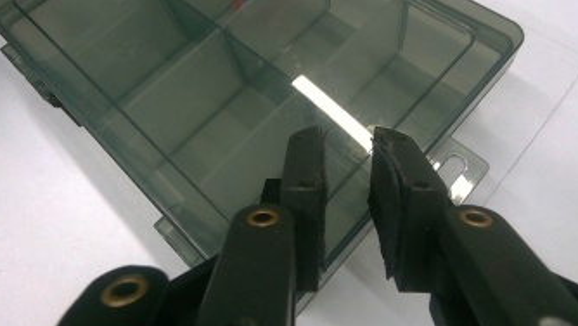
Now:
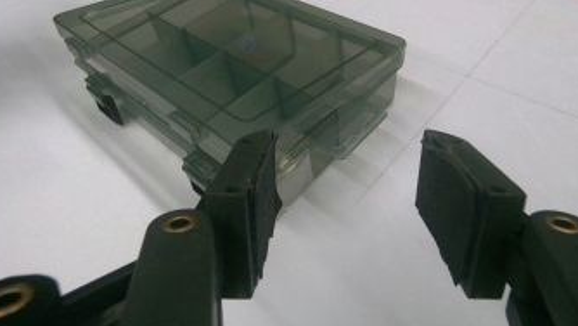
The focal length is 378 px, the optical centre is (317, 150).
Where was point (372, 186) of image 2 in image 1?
hidden
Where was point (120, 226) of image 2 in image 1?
hidden
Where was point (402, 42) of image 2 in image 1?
[519, 31]
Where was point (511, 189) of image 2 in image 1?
on the gripper
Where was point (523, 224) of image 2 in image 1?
on the gripper
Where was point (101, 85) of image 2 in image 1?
[45, 78]
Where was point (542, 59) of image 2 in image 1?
out of view
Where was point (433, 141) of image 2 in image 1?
on the gripper
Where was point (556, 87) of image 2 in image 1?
out of view
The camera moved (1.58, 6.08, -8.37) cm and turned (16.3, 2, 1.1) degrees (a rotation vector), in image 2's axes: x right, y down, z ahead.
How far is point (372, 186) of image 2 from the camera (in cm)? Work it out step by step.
Same point in image 1: hidden, so can't triangulate
Depth ≈ 21.8 cm
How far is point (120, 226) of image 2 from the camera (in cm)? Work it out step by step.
Same point in image 1: hidden, so can't triangulate
Depth ≈ 21.5 cm
